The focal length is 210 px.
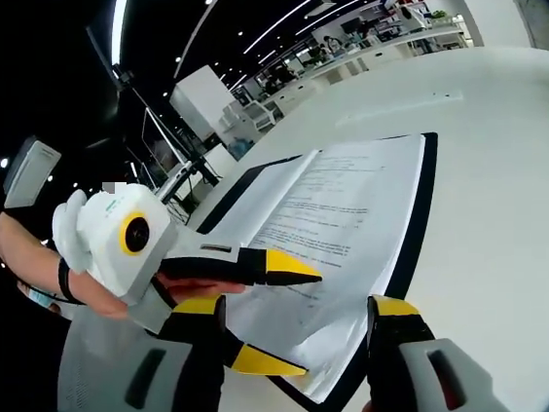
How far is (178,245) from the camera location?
153 mm

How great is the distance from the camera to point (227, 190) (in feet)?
1.909

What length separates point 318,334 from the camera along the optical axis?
0.120 m

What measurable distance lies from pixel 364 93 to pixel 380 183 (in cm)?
45.4

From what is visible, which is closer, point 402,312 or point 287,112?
point 402,312

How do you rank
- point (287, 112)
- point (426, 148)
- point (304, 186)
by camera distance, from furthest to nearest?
1. point (287, 112)
2. point (304, 186)
3. point (426, 148)

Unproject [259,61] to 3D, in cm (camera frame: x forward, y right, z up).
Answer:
(465.1, -50.4, 396.6)

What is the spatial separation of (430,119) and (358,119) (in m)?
0.173

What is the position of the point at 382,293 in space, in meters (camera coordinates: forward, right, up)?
(0.117, 0.073, -0.060)

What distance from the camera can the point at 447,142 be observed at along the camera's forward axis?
0.566 ft

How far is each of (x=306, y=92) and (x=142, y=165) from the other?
2097 millimetres

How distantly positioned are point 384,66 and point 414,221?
88.0 centimetres

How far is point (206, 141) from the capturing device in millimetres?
4519

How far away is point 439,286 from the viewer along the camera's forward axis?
0.317ft

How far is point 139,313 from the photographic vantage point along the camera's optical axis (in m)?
0.110

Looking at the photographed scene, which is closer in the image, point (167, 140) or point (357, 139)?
point (357, 139)

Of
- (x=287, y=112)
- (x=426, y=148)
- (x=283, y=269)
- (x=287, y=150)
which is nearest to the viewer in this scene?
(x=283, y=269)

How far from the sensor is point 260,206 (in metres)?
0.344

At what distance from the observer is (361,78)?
67.5 cm

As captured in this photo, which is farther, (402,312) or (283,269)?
(283,269)

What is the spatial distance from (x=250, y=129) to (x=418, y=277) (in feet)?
12.683

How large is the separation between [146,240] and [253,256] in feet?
0.272

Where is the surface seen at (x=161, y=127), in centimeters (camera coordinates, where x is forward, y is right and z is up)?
(55.4, -36.9, 25.2)
